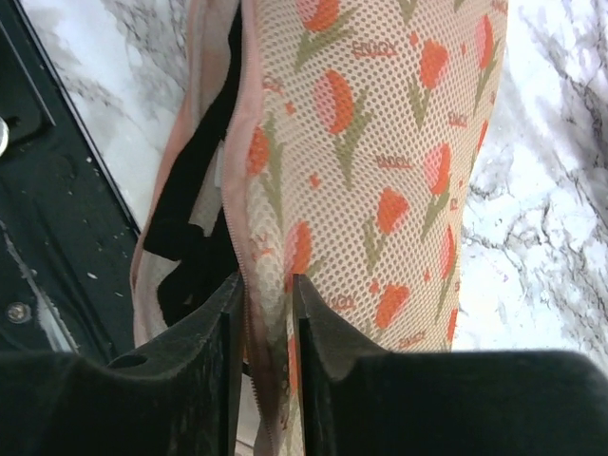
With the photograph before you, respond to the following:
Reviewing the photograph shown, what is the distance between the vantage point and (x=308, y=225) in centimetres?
16.0

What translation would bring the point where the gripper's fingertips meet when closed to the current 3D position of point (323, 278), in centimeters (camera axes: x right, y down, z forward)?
(2.0, 0.0, 1.3)

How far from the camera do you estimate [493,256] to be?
0.907 feet

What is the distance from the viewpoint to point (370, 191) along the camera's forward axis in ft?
0.58

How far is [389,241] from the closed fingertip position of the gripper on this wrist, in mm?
62

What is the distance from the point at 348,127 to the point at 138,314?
0.14 m

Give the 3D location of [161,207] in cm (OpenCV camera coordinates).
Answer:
(-7.1, -1.0, 20.2)

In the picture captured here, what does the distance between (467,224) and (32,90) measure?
27.5 centimetres

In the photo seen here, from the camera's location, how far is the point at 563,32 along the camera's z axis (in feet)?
0.94

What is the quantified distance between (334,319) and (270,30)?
124 millimetres

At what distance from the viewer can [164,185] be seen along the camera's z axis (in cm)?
20.7

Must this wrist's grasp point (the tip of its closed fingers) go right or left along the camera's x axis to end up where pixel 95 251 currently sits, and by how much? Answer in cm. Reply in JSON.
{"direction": "left", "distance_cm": 10.8}

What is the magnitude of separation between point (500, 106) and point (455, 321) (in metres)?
0.14

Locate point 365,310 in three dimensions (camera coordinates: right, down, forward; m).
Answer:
(0.026, 0.035, 0.175)

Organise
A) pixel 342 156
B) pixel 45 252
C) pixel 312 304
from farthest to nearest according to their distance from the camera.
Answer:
pixel 45 252 → pixel 342 156 → pixel 312 304

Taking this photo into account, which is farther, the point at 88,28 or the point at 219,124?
the point at 88,28

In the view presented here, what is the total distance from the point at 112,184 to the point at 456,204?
0.19m

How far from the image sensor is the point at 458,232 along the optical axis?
23.1cm

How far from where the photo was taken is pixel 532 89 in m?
0.28

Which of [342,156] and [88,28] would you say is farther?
[88,28]

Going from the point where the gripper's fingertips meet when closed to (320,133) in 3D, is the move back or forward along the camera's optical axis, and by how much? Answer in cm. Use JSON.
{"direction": "forward", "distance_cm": 2.0}

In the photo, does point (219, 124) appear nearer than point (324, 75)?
No

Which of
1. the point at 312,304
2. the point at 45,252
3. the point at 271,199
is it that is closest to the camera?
the point at 312,304

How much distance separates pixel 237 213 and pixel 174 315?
0.09m

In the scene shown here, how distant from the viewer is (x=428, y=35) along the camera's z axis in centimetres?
19.6

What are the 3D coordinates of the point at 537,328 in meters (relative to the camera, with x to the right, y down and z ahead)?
(0.157, 0.068, 0.282)

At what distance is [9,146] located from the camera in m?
0.22
